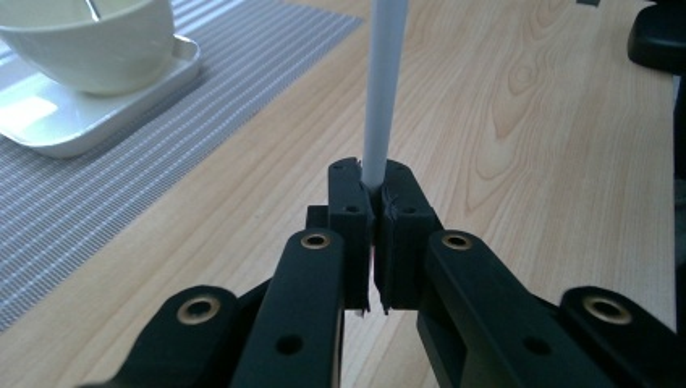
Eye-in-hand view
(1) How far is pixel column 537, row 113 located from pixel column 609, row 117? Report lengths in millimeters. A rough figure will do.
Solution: 49
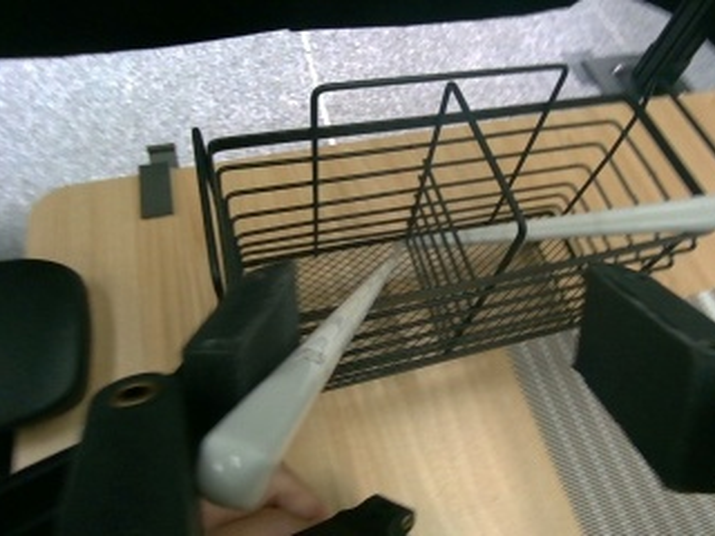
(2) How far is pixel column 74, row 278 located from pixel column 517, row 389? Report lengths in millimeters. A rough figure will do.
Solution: 261
